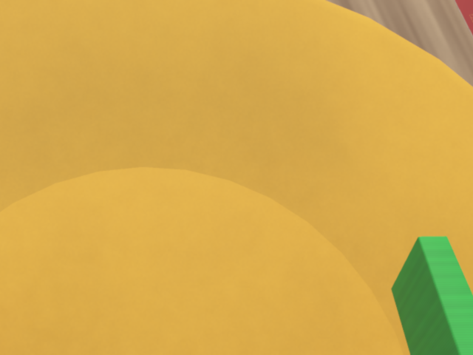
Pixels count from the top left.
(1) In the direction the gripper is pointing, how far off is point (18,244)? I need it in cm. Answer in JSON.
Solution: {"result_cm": 1.9}
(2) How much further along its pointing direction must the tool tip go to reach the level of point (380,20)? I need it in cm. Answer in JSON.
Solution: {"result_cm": 9.0}
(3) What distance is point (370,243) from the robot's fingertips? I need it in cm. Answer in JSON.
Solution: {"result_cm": 6.0}
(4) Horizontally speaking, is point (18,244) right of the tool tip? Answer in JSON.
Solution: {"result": false}
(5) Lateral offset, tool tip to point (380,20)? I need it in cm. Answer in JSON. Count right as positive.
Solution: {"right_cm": 6.5}
